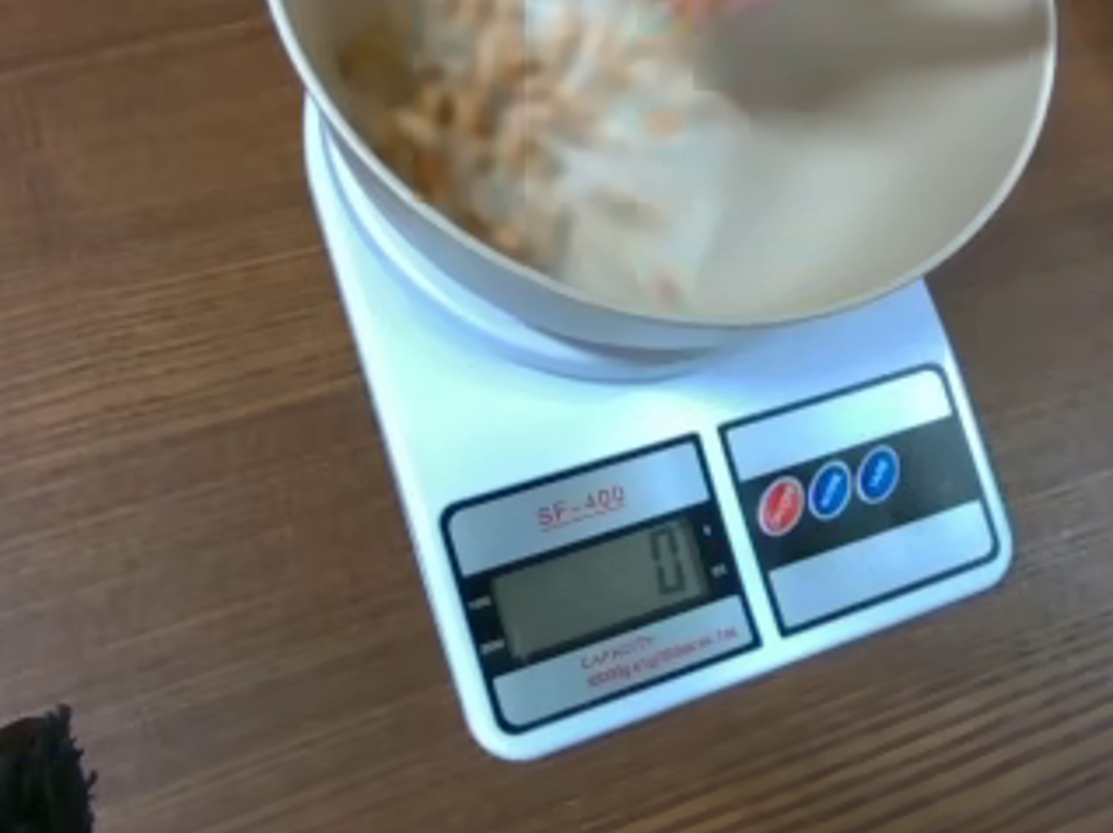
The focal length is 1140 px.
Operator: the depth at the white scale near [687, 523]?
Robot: ~0.281 m
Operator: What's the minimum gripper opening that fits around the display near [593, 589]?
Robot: ~0.020 m
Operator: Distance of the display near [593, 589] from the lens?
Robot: ~0.272 m
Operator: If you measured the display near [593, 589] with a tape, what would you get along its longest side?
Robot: ~0.049 m
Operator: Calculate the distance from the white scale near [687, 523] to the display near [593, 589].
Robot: ~0.029 m
